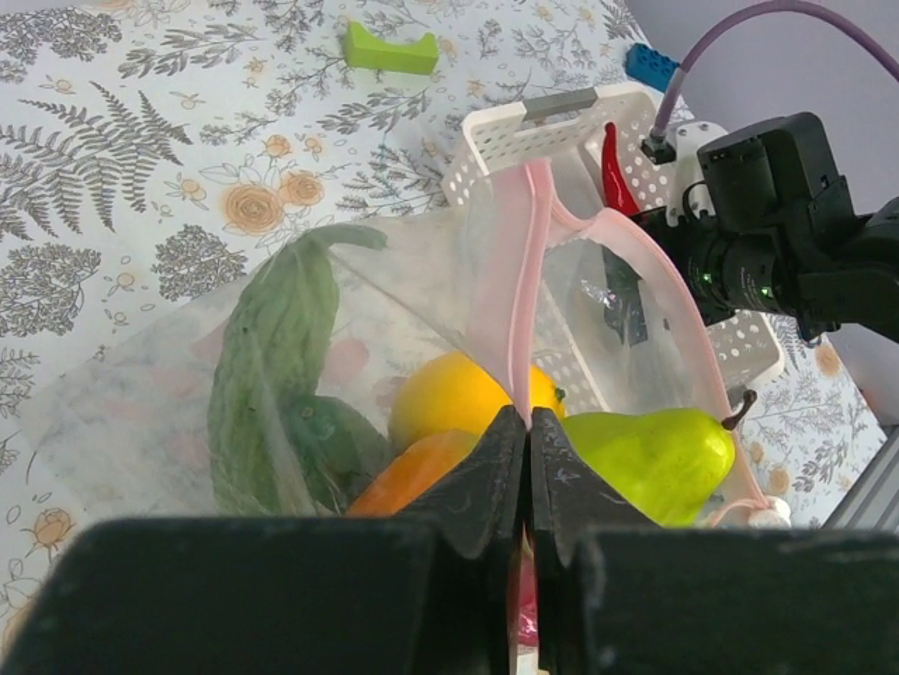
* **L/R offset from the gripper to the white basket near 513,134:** left 1.7 cm
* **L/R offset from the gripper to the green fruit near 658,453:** right 4.6 cm
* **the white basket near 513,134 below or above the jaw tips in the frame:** above
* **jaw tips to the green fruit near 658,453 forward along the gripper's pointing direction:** 2.8 cm
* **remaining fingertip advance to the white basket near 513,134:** 38.1 cm
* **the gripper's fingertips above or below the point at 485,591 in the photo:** above
